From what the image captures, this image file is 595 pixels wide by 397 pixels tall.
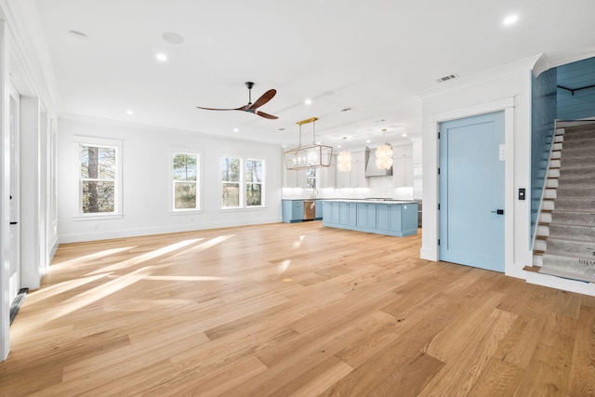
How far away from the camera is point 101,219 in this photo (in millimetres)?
6441

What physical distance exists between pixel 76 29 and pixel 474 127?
5.09m

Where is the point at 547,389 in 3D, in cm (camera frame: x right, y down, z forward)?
(148, 113, 160)

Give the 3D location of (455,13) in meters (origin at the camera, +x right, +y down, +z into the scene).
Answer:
(1.48, -1.74, 2.55)

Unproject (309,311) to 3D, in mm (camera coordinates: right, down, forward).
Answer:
(112, 1092, 2607)

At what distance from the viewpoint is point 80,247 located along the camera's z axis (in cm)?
545

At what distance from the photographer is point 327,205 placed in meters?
8.48

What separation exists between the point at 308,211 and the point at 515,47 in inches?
299

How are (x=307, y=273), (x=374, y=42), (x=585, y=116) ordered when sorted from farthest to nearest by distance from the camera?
(x=585, y=116) → (x=307, y=273) → (x=374, y=42)

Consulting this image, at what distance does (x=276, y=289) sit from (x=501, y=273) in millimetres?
3098

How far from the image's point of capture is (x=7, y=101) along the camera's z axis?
202 cm

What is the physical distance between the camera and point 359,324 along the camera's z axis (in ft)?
7.72

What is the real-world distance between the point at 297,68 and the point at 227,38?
1.04 metres

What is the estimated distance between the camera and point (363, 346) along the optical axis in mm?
2039

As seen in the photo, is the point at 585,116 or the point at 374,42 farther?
the point at 585,116

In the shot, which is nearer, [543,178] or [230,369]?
[230,369]

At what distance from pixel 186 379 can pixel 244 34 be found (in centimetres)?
313

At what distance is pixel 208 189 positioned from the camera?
26.6 feet

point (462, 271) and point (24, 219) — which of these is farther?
point (462, 271)

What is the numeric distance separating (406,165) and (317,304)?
7.14m

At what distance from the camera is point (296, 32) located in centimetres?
285

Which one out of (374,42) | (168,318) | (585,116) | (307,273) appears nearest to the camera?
(168,318)

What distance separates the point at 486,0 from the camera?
93.4 inches
